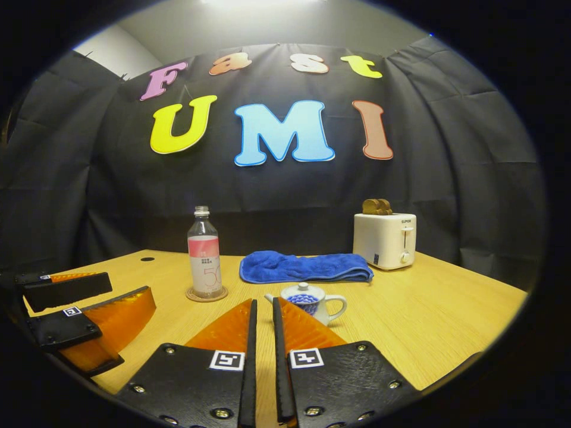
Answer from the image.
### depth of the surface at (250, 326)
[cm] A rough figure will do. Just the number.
9

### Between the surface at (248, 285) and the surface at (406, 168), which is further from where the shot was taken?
surface at (406, 168)

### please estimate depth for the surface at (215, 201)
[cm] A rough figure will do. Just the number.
68

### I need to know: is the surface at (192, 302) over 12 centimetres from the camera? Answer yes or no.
yes

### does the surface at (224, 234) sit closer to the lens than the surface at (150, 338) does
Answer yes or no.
no

